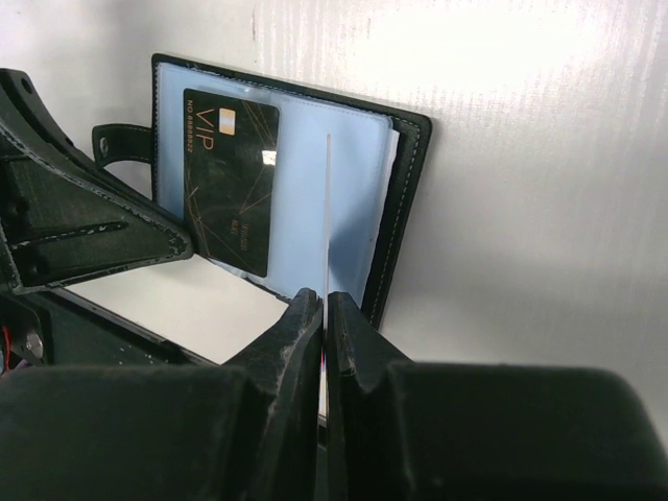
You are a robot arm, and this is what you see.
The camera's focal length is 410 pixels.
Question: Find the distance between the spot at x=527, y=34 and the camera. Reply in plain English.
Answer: It's about 131 mm away.

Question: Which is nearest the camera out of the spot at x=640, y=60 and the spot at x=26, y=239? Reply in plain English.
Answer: Should be the spot at x=640, y=60.

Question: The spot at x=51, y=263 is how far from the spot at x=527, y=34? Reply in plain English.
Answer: I'd say 230 mm.

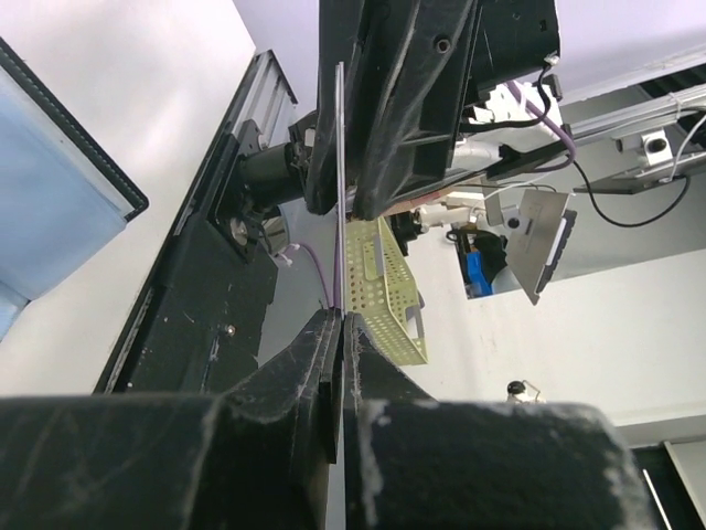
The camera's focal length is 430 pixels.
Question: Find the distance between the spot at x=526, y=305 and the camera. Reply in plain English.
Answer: It's about 2660 mm away.

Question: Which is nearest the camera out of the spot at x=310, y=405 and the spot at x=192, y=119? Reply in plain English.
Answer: Should be the spot at x=310, y=405.

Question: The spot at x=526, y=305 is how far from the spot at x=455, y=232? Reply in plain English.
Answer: I'd say 816 mm.

